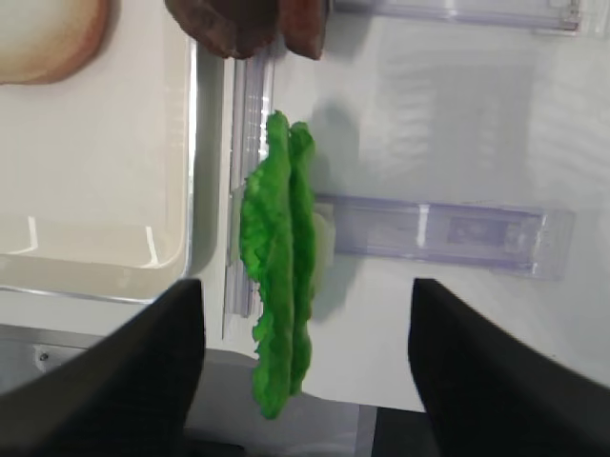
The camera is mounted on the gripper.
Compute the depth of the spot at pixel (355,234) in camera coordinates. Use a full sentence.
In this image, the depth of the spot at pixel (355,234) is roughly 262 mm.

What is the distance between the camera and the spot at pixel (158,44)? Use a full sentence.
Looking through the camera, the spot at pixel (158,44) is about 242 mm away.

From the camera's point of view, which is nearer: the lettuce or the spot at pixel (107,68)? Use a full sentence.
From the camera's viewpoint, the closer of the lettuce and the spot at pixel (107,68) is the lettuce.

